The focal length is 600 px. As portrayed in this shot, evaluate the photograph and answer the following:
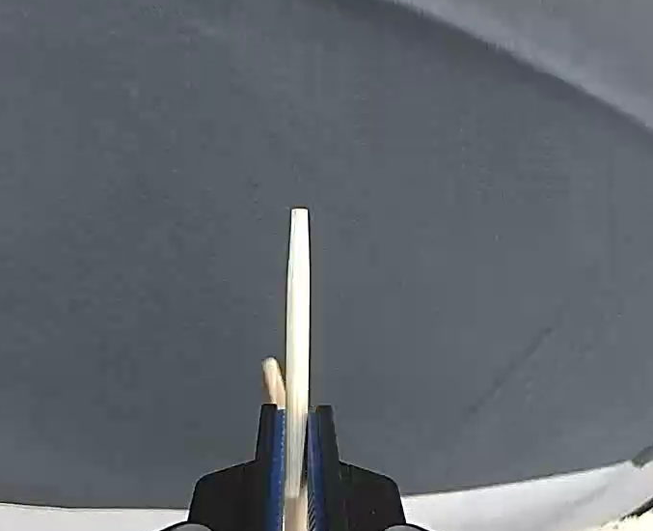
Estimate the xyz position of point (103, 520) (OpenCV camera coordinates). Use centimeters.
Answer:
(-13.3, 15.4, 31.7)

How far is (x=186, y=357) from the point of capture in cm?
22.1

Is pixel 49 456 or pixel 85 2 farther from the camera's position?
pixel 49 456

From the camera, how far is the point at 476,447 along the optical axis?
1.217ft

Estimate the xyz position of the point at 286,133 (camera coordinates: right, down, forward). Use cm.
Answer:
(-1.1, -3.6, 16.1)

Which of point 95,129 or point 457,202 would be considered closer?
point 95,129

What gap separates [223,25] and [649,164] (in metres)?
0.175

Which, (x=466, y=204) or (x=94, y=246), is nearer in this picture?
(x=94, y=246)

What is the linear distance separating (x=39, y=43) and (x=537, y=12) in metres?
0.134

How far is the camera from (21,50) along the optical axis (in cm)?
12.2

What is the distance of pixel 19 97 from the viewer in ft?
0.427

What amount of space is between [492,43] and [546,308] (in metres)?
0.146

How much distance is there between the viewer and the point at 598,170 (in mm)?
207

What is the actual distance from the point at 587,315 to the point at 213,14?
236 mm

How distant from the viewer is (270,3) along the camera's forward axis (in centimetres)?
13.2

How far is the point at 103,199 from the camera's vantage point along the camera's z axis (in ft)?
0.523

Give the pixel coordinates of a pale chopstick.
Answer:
[297, 306]

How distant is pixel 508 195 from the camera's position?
20.3cm
